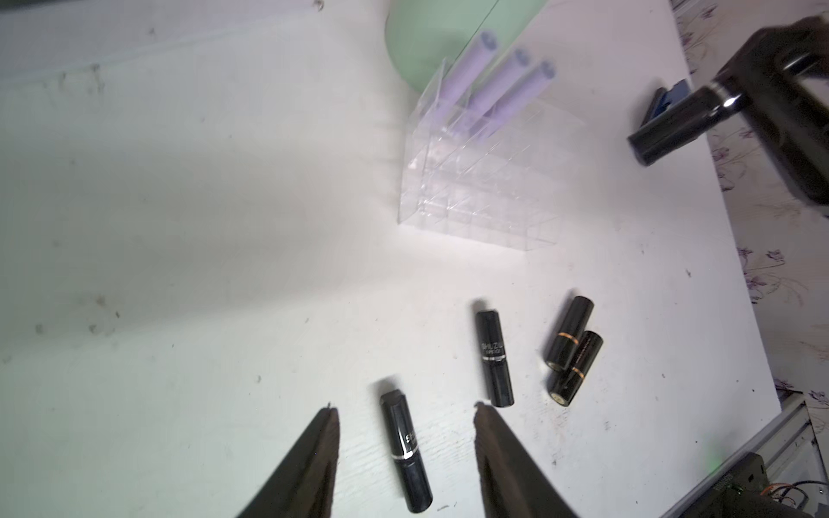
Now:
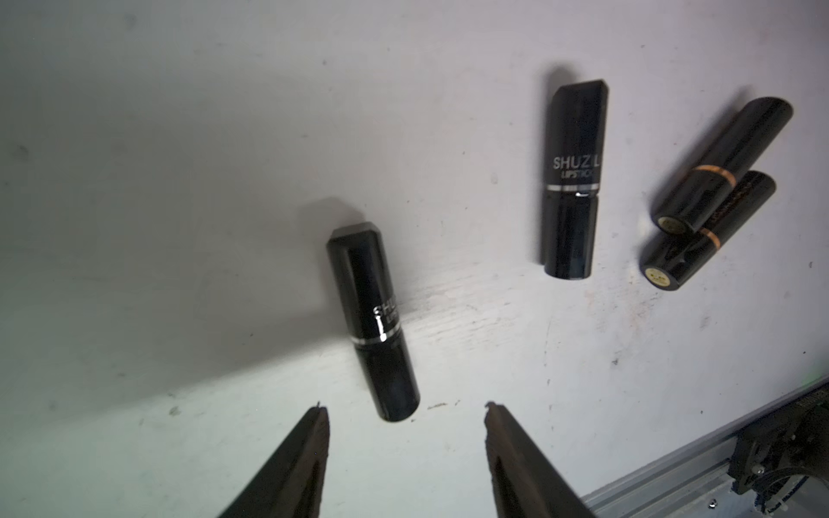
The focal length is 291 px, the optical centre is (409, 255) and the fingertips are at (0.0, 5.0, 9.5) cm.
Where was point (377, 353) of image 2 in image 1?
[407, 464]
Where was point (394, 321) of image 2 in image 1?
[415, 444]
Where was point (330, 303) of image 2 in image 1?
[381, 437]
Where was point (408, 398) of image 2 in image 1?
[426, 495]
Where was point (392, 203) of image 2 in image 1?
[407, 377]
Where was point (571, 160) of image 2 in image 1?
[489, 345]
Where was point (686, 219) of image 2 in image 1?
[558, 363]
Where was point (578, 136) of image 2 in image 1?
[489, 335]
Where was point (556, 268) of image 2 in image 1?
[495, 402]
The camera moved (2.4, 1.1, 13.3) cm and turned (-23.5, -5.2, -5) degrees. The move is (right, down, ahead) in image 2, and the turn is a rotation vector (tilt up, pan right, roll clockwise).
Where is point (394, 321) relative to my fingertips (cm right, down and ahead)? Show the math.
In image 1: (415, 444)
Lens distortion: small
Without the rotation = (415, 444) rotated by (23.5, 5.2, 5) degrees = (430, 305)
Shift in x = 430 − 394 = 36 px
Pixels from centre = 430 − 409 = 21 px
Depth = (focal length × move right − pixels from centre × move ahead) ÷ shift = (291 × 2.4 − 21 × 13.3) ÷ 36 = (698.4 − 279.3) ÷ 36 = 419.1 ÷ 36 = 11.6 cm
Right of the camera = (x − centre x) × depth ÷ focal length = (394 − 409) × 11.6 ÷ 291 = -0.6 cm
Down from the camera = (y − centre y) × depth ÷ focal length = (321 − 255) × 11.6 ÷ 291 = 2.6 cm
Offset = (right, down, depth) − fingertips = (-0.6, 2.6, 11.6) − (0.0, 5.0, 9.5) = (-0.6, -2.4, 2.1) cm
Between the fingers? no
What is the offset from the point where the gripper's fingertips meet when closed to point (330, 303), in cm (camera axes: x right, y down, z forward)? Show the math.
In image 1: (381, 437)
Lens distortion: small
Without the rotation = (381, 437) rotated by (23.5, 5.2, 5) degrees = (401, 297)
Shift in x = 401 − 330 = 71 px
Pixels from centre = 401 − 409 = -8 px
Depth = (focal length × move right − pixels from centre × move ahead) ÷ shift = (291 × 2.4 − (-8) × 13.3) ÷ 71 = (698.4 − (-106.4)) ÷ 71 = 804.8 ÷ 71 = 11.3 cm
Right of the camera = (x − centre x) × depth ÷ focal length = (330 − 409) × 11.3 ÷ 291 = -3.1 cm
Down from the camera = (y − centre y) × depth ÷ focal length = (303 − 255) × 11.3 ÷ 291 = 1.9 cm
Offset = (right, down, depth) − fingertips = (-3.1, 1.9, 11.3) − (0.0, 5.0, 9.5) = (-3.1, -3.1, 1.8) cm
Between the fingers? no
